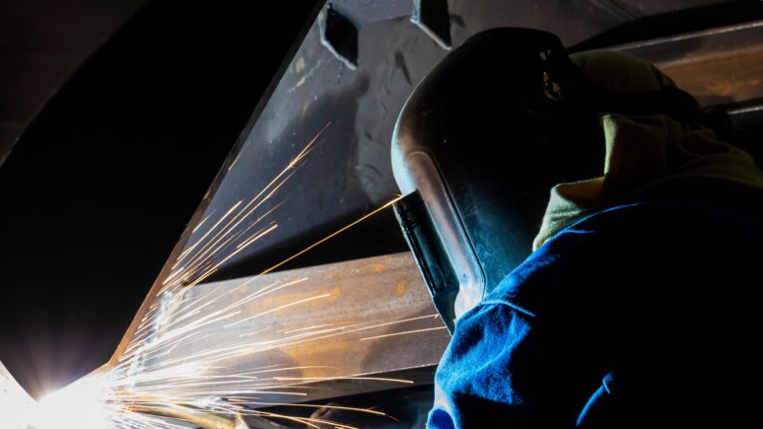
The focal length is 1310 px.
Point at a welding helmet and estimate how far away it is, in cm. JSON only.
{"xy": [498, 156], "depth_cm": 132.4}
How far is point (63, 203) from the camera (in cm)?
127.2
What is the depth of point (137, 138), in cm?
125.6
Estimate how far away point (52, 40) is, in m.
1.056
